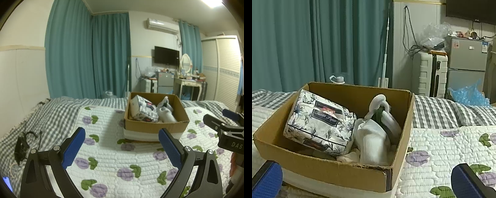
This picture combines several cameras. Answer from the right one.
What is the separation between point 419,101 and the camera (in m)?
0.572

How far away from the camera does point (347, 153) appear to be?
1.110 ft

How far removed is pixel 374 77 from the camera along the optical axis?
7.766 feet

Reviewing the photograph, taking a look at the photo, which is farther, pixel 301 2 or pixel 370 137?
pixel 301 2

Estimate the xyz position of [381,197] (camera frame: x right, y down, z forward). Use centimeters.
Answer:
(1.1, 13.3, 25.4)

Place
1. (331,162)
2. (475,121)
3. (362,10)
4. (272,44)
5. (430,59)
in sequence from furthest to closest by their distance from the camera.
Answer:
(362,10) > (430,59) > (272,44) > (475,121) > (331,162)

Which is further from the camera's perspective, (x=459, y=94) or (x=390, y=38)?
(x=390, y=38)

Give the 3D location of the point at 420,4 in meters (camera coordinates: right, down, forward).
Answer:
(0.497, -1.004, 1.978)

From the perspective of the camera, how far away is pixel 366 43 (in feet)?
7.324

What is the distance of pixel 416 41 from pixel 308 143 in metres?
2.006

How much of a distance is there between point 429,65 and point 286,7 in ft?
4.495

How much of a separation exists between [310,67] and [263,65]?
0.887 meters

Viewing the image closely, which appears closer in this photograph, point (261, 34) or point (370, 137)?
point (370, 137)

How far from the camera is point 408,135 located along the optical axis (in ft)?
1.064

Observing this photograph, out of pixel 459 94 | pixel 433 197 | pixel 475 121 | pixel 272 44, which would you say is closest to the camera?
pixel 433 197

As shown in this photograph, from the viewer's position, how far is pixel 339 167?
234mm

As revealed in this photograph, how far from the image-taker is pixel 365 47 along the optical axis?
7.358 feet

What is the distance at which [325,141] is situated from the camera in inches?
12.68

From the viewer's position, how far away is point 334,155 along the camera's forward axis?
339 millimetres

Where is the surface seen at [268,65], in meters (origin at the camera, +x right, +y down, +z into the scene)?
(-0.793, -0.254, 1.388)

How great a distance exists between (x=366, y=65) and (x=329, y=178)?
2121 mm

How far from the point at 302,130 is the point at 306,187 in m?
0.091

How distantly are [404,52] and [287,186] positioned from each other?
6.653 ft
